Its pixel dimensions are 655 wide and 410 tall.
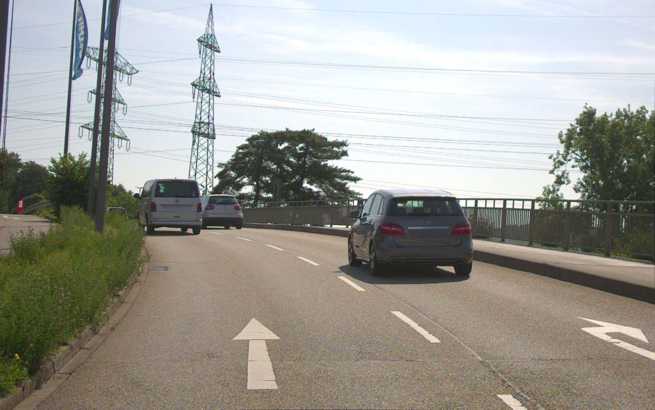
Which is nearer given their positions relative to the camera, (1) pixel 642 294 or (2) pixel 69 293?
(2) pixel 69 293

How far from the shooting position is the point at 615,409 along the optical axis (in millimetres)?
8156

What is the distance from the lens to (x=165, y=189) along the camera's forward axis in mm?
39514

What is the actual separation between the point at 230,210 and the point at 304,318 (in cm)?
3481

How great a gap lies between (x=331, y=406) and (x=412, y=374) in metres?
1.58

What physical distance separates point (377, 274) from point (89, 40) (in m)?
40.6

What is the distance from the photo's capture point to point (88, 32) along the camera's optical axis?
2299 inches

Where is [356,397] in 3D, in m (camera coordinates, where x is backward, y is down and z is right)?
(-8.68, 1.45, 0.23)

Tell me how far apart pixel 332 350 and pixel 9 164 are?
352 cm

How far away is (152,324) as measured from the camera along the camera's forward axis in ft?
43.5

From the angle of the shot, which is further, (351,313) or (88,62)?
(88,62)

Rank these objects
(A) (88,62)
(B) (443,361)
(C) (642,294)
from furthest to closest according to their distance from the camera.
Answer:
(A) (88,62) > (C) (642,294) > (B) (443,361)

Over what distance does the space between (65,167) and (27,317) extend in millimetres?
39975

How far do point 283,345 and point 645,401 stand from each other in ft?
13.3

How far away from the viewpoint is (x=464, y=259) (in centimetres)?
1940

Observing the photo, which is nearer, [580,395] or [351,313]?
[580,395]

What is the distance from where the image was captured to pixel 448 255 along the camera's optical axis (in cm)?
1935

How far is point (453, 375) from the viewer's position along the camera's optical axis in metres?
9.65

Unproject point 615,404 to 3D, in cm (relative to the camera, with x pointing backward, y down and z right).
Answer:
(-848, 147, 211)

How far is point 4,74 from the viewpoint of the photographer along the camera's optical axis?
36.0ft

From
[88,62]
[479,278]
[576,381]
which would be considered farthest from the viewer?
[88,62]

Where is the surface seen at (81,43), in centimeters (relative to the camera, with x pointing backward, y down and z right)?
(-5830, -777, -1215)

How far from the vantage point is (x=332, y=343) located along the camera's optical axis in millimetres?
11623
